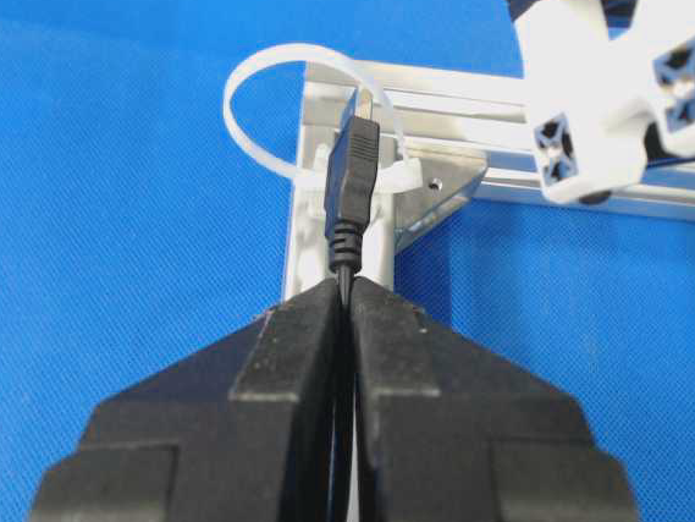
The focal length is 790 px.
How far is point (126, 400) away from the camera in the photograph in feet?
0.263

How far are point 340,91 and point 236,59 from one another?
58 millimetres

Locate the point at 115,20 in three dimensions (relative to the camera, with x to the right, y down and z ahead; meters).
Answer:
(-0.083, -0.086, 0.286)

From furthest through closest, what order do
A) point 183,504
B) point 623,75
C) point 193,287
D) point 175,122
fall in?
1. point 175,122
2. point 193,287
3. point 623,75
4. point 183,504

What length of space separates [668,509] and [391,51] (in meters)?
0.181

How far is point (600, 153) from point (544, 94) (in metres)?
0.015

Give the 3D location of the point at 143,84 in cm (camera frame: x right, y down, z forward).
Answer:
(-7.0, -6.0, 27.3)

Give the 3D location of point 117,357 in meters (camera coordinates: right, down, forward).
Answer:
(-0.065, 0.027, 0.226)

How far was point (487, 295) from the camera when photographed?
25.2 cm

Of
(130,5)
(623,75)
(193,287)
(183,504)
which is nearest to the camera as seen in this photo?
(183,504)

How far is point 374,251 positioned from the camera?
22.0 centimetres

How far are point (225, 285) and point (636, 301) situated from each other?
0.435 ft

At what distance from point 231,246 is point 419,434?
0.179 m

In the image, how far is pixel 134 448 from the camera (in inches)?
2.87

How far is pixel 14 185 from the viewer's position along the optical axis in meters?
0.248

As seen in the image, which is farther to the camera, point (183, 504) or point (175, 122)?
point (175, 122)

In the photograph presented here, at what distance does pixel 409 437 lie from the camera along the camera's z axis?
75 mm

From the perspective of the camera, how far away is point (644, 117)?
11.3cm

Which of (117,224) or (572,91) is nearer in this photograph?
(572,91)

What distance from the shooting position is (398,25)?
0.995 ft

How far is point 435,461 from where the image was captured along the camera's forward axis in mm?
72

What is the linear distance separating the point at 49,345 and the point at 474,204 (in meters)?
0.141
